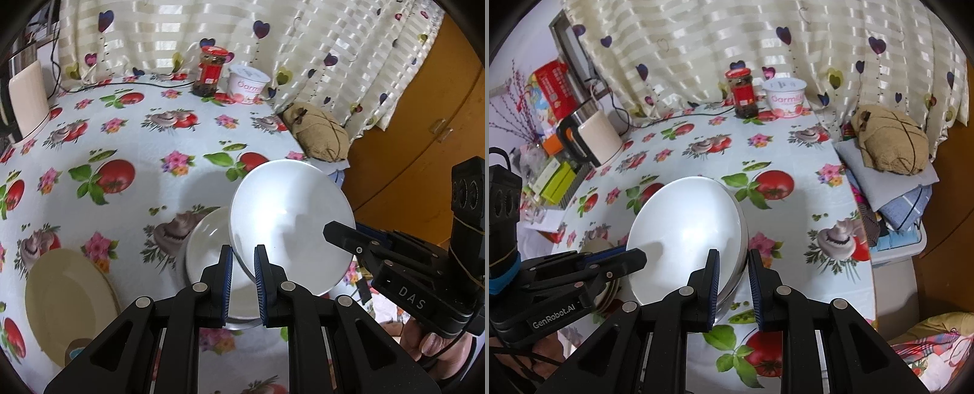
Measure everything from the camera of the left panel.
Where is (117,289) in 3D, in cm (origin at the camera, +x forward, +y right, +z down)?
(16.4, -14.3, 10.0)

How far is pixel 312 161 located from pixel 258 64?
0.40 meters

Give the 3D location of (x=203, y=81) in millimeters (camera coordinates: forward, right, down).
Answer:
(374, -91, -297)

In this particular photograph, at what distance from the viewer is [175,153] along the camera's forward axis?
29.2 centimetres

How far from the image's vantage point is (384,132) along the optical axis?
26.36 inches

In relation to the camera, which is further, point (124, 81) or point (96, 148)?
point (124, 81)

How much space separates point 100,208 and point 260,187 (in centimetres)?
21.7

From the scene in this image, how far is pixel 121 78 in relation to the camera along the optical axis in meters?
0.38

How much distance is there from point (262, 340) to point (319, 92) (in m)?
0.88

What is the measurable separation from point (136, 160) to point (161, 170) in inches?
1.93

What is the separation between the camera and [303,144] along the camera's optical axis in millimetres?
620

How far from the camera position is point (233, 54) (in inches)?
17.69

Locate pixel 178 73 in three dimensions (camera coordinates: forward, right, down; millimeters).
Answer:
(447, -192, -399)

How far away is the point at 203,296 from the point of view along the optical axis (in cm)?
7.2

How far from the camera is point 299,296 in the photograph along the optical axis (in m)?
0.07

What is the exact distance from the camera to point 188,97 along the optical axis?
0.40 meters

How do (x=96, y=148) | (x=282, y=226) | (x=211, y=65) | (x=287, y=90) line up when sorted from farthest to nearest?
(x=287, y=90) → (x=211, y=65) → (x=96, y=148) → (x=282, y=226)

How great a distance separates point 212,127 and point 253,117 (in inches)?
4.96

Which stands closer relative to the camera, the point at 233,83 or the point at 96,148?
the point at 96,148

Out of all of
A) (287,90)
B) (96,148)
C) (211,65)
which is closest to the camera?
(96,148)

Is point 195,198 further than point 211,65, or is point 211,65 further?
point 211,65

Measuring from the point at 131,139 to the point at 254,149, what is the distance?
0.23m

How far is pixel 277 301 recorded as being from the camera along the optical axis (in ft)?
0.23
